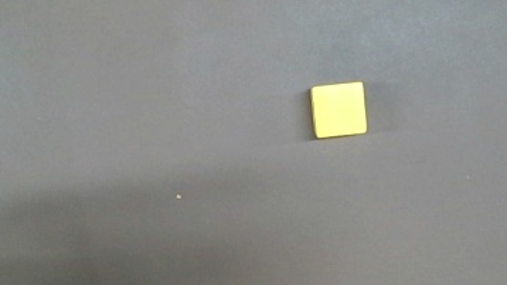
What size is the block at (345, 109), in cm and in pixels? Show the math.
Physical size ≈ 5.4 cm
Edges: (310, 113), (366, 107)
Size in pixels = √((366 - 310)² + (113 - 107)²) = 56 px
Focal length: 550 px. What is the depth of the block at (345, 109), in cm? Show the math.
Distance from the camera = focal length · physical size / size in pixels = 550 · 5.4 / 56 = 53.0 cm
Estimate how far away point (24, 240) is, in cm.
60.9
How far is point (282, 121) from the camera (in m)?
0.58
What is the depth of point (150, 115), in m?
0.58
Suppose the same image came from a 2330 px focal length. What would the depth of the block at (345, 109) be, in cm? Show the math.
Distance from the camera = focal length · physical size / size in pixels = 2330 · 5.4 / 56 = 224.7 cm
